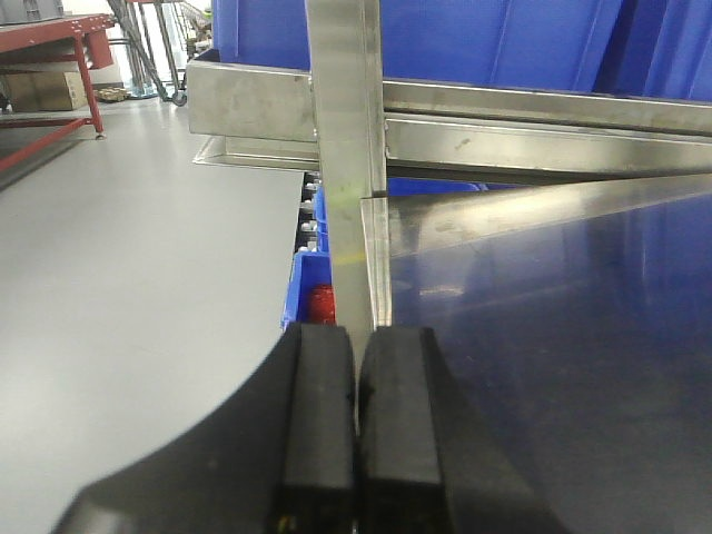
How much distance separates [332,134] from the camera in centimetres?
51.1

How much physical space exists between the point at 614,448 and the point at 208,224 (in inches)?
78.88

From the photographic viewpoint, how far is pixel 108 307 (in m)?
1.650

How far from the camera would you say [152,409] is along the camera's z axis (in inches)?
49.59

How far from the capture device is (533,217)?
464 millimetres

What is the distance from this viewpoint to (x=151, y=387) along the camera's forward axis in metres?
1.326

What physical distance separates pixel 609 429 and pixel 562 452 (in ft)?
0.097

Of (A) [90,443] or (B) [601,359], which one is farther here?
(A) [90,443]

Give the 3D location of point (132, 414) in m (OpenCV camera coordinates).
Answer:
(-0.477, 0.385, 1.251)

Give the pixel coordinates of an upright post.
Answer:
[347,167]

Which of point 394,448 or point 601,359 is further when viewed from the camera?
point 601,359

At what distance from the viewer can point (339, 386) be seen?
0.094 m

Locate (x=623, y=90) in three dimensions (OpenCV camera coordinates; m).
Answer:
(0.326, -0.179, 0.656)

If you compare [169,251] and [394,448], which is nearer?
[394,448]

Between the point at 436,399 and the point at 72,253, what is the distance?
83.98 inches

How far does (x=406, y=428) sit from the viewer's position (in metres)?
0.083

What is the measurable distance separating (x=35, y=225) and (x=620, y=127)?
7.367 ft

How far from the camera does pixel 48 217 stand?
2286 millimetres
